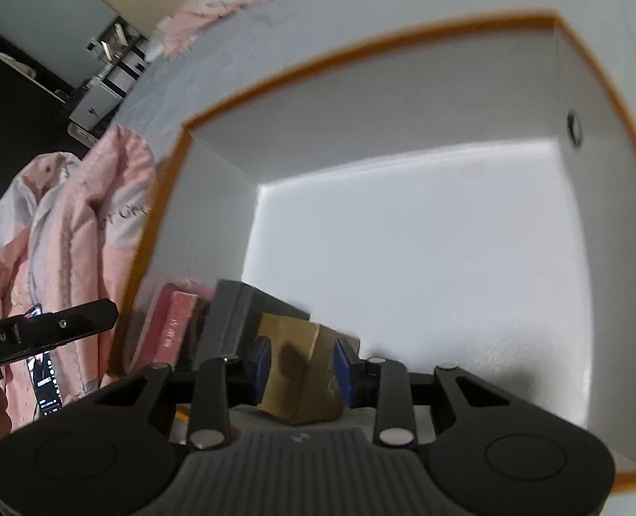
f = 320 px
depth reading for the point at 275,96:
8.2 inches
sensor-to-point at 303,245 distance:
10.7 inches
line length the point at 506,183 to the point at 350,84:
5.0 inches
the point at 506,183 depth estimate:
7.8 inches
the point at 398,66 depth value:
6.6 inches
